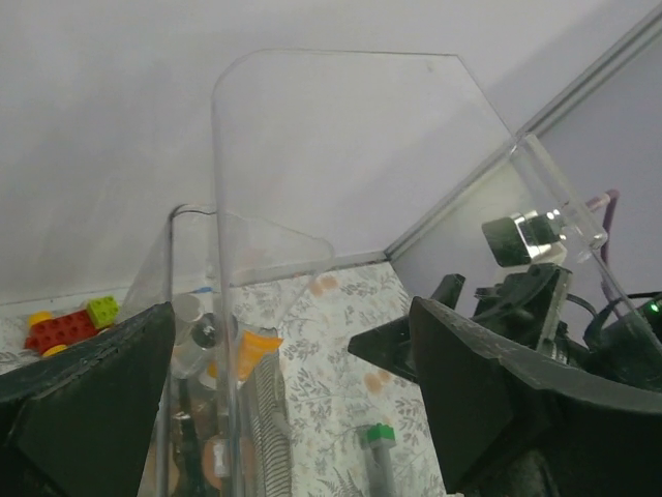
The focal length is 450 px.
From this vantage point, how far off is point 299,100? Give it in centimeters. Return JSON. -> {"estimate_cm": 48.4}
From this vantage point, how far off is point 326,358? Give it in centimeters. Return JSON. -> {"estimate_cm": 76.4}
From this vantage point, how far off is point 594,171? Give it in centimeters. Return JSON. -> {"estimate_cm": 82.3}
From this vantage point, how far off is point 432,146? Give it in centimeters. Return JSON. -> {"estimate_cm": 74.9}
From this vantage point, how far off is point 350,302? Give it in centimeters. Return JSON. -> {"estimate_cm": 88.8}
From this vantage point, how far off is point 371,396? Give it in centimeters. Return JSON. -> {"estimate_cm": 77.6}
